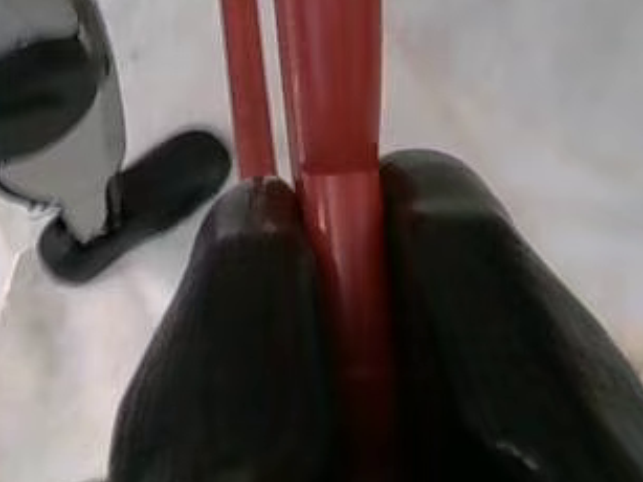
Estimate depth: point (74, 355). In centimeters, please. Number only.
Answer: 74.0
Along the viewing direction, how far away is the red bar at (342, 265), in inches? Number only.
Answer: 2.9
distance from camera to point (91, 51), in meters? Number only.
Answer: 0.411
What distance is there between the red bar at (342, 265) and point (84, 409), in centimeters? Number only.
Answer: 70.4
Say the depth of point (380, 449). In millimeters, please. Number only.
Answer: 70
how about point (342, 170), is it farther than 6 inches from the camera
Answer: no
